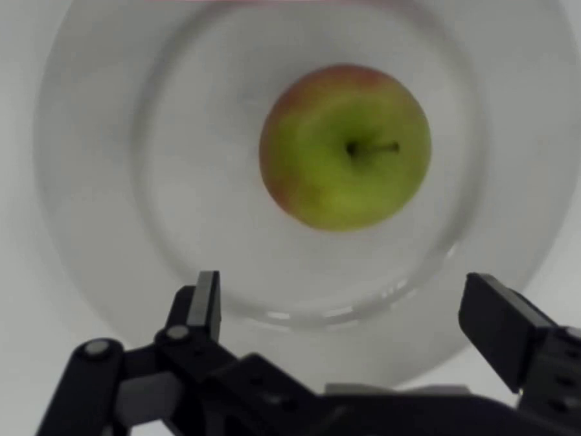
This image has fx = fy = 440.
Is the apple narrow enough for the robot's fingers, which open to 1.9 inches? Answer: no
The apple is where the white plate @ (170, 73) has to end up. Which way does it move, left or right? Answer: right
